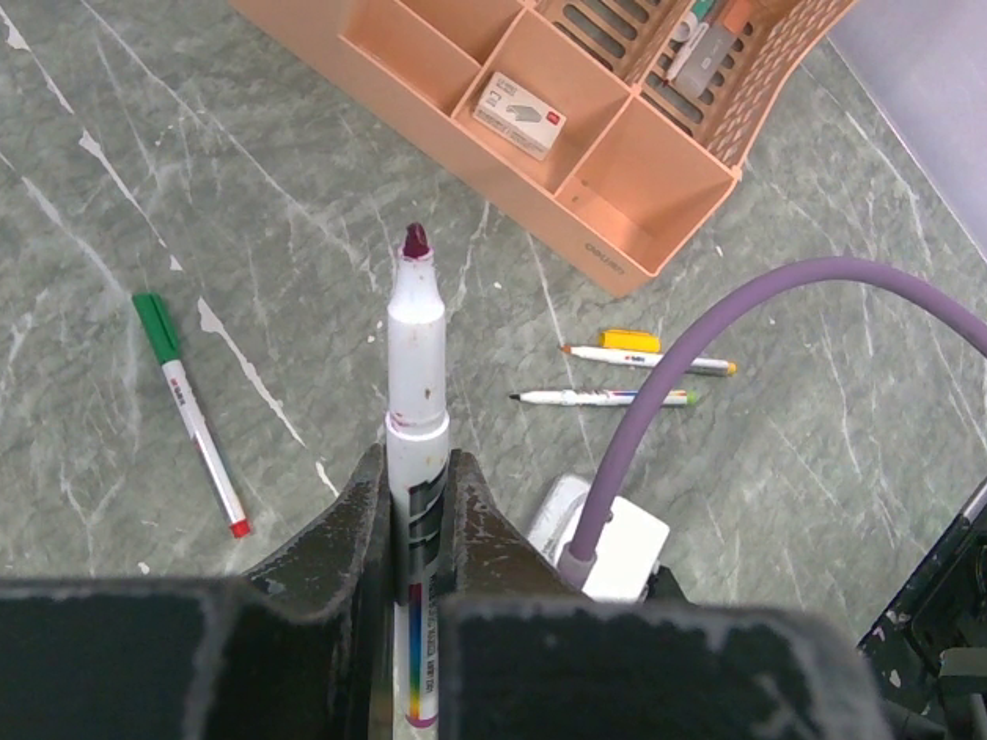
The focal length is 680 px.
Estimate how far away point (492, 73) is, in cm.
43.3
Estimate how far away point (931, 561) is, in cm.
50.6
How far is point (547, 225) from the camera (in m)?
0.446
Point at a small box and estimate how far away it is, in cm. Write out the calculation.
Pixel: (513, 110)
Opposite edges: (483, 92), (553, 139)
Apparent span = √((553 - 483)² + (139 - 92)²) = 84 px
True span ≈ 5.3 cm
Distance from the camera = focal length · true span / apparent span = 680 · 5.3 / 84 = 42.9 cm
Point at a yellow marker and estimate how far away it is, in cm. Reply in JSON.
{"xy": [615, 338], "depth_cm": 45.3}
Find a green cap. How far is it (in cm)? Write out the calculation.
Pixel: (148, 302)
Opposite edges: (145, 293), (172, 360)
Apparent span = √((172 - 145)² + (360 - 293)²) = 72 px
True span ≈ 3.9 cm
Distance from the camera = focal length · true span / apparent span = 680 · 3.9 / 72 = 36.8 cm
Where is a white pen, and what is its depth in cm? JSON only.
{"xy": [417, 310], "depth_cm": 9.0}
